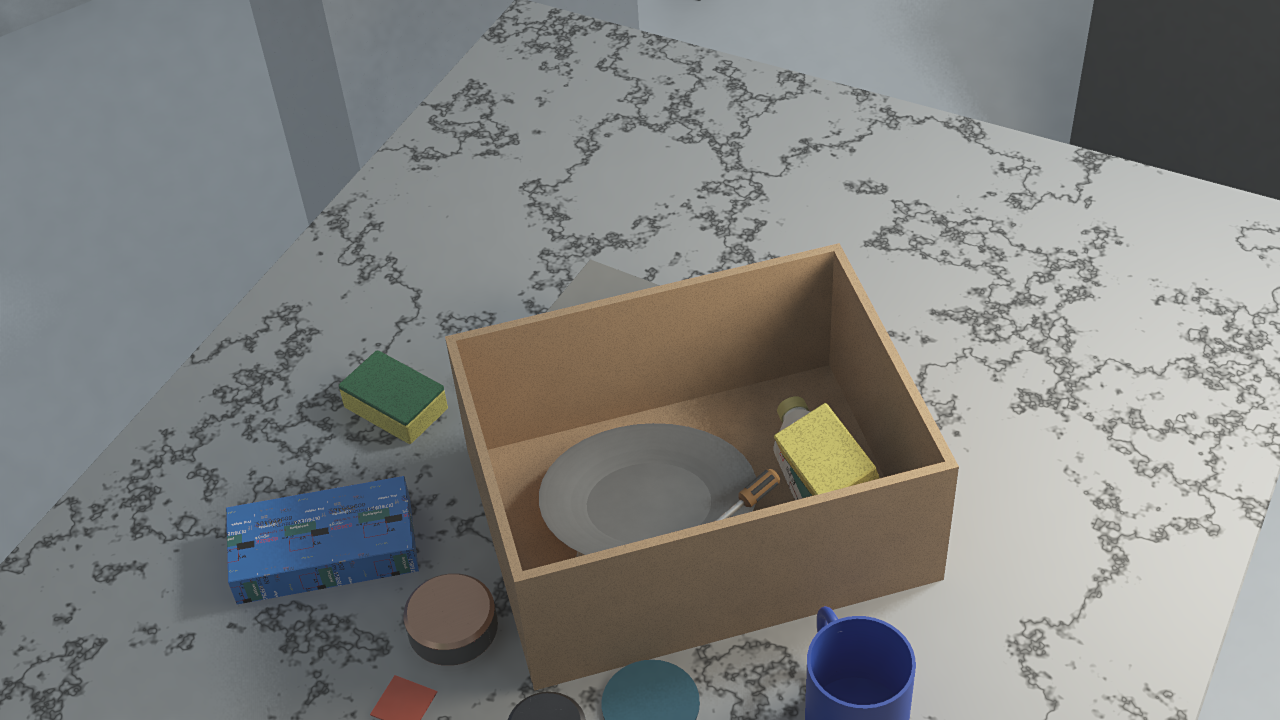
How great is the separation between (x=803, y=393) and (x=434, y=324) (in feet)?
1.37

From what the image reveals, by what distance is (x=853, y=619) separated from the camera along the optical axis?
147.8 centimetres

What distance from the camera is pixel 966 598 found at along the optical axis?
63.08 inches

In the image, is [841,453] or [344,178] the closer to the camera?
[841,453]

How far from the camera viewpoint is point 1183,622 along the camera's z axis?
61.89 inches

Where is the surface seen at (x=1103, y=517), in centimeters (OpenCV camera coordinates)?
(45.0, 15.3, 165.8)

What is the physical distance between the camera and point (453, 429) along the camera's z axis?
1.78 meters

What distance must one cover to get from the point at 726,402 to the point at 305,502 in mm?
442

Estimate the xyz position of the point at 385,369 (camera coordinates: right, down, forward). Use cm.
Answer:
(-26.7, 1.0, 179.2)

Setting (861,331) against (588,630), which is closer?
(588,630)

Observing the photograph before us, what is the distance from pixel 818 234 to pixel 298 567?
0.71m

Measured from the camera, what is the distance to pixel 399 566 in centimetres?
164.5

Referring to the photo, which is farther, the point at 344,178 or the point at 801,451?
the point at 344,178

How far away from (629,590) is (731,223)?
0.61 m

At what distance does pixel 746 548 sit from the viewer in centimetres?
149.2

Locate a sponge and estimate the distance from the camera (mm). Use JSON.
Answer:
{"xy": [824, 453], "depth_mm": 1589}

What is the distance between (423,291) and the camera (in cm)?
192.0

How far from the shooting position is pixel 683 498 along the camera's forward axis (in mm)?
1659
